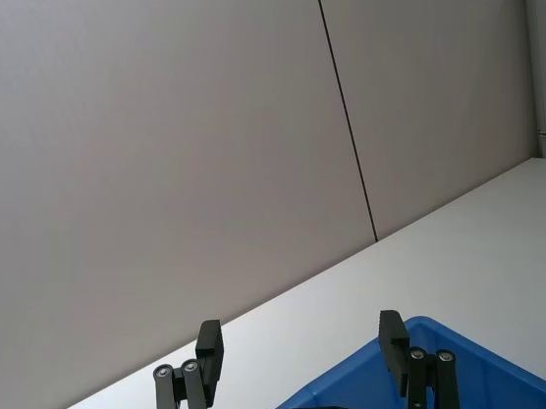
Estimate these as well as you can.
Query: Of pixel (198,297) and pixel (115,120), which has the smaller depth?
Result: pixel (115,120)
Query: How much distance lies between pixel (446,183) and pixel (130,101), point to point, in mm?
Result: roughly 542 mm
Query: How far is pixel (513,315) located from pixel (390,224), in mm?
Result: roughly 264 mm
